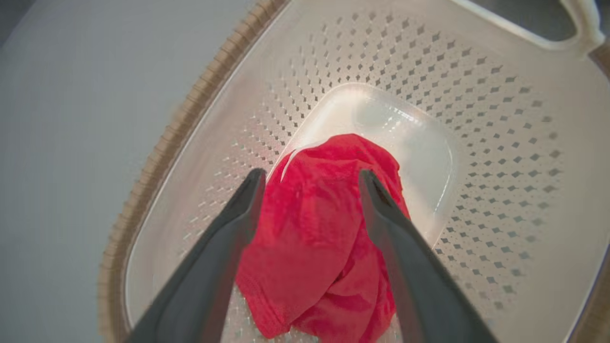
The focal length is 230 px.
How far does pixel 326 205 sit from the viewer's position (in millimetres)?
209

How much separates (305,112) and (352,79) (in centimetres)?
6.2

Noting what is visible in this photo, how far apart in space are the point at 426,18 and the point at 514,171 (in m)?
0.153

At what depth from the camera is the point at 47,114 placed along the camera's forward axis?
0.338 metres

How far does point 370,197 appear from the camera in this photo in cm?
8.9

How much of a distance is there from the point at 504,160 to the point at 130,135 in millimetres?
445

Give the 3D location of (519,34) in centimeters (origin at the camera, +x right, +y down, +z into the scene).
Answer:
(13.7, -8.4, 14.2)

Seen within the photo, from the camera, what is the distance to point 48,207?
318 mm

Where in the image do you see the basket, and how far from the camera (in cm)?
(501,143), 21.2 cm

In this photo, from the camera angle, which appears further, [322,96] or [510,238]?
[322,96]

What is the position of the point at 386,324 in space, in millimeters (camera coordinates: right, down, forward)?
(71, 141, 201)

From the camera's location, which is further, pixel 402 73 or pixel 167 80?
pixel 167 80

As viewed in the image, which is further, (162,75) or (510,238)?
(162,75)

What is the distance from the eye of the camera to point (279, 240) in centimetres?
21.5

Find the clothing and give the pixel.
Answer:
(309,247)

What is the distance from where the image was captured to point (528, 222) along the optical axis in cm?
17.3

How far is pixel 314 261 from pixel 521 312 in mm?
146

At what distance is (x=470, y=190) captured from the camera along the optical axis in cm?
24.7

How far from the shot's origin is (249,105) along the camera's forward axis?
16.5cm
